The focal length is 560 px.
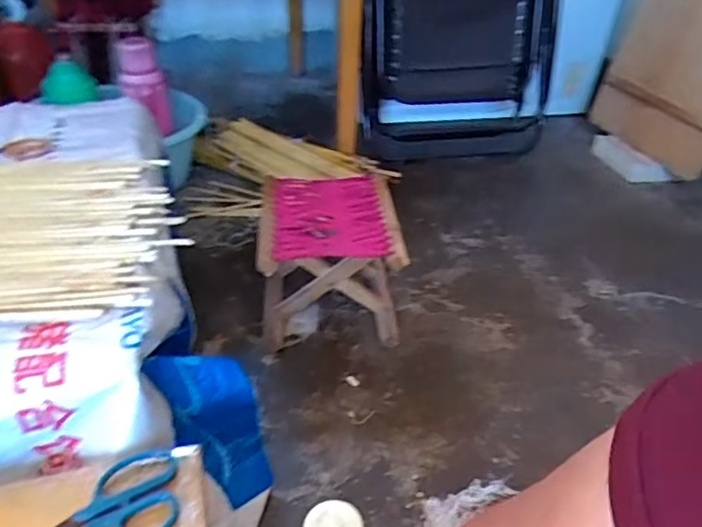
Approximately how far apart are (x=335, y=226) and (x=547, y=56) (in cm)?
125.2

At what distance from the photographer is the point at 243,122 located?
5.276 feet

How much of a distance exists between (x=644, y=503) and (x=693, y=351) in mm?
1100

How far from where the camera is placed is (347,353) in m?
1.09

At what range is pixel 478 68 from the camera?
175.7 centimetres

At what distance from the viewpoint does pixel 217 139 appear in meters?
1.59

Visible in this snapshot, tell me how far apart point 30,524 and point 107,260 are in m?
0.34

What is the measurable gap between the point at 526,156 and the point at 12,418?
156.7cm

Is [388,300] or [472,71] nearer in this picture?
[388,300]

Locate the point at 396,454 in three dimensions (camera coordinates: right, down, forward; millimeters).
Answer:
(73, 309, 911)

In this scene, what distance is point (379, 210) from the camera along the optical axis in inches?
42.50

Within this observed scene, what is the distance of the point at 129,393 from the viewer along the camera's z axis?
2.086ft

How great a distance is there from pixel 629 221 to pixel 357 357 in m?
0.98

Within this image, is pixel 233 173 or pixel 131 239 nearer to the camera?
pixel 131 239

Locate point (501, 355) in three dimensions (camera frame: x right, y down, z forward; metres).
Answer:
(0.290, 0.177, 1.086)

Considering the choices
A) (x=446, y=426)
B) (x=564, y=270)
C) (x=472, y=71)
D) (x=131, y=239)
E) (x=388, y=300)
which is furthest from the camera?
(x=472, y=71)

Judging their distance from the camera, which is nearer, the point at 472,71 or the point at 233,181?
the point at 233,181

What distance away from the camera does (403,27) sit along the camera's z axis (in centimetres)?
159.0

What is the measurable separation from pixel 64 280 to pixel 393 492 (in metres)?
0.56

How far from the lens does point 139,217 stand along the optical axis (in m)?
0.86

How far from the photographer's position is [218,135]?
5.249 feet

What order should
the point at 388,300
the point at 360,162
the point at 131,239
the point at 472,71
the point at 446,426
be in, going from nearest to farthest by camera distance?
the point at 131,239, the point at 446,426, the point at 388,300, the point at 360,162, the point at 472,71

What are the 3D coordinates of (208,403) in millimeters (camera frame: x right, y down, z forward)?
(-201, 197, 791)
